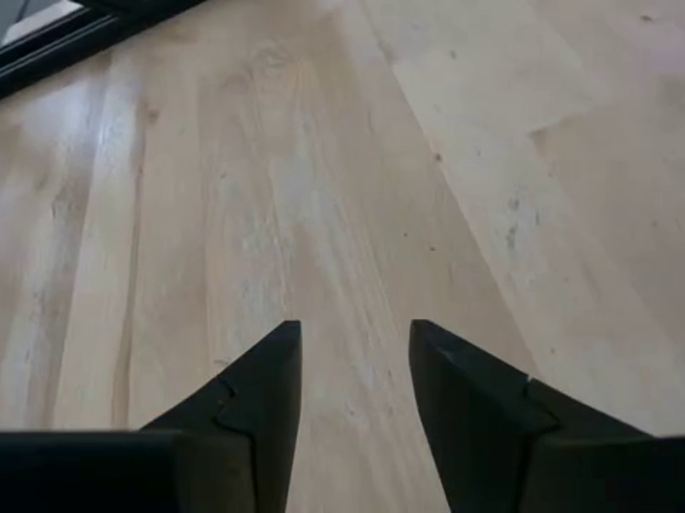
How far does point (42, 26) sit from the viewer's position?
0.48 m

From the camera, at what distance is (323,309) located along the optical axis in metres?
0.22

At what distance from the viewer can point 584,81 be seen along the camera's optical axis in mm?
251

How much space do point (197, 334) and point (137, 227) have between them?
10.3 cm

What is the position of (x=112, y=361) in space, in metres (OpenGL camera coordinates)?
(-0.126, -0.057, -0.242)

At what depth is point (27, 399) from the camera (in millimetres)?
244

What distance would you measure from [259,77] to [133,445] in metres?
0.35

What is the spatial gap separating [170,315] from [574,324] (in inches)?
7.67

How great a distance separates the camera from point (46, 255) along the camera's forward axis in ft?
1.00

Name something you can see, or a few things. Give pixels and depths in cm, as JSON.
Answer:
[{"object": "station", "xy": [354, 355], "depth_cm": 20.5}]

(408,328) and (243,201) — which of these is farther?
(243,201)

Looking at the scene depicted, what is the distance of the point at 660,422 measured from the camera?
16.2 centimetres

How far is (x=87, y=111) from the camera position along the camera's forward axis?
39.7cm

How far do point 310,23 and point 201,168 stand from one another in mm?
153

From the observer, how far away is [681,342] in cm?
17.3

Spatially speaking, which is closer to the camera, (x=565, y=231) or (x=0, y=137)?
(x=565, y=231)

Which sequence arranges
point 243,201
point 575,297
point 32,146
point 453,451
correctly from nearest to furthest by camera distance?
point 453,451
point 575,297
point 243,201
point 32,146

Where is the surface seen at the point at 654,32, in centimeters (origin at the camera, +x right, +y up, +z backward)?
(16.4, 11.9, -25.5)
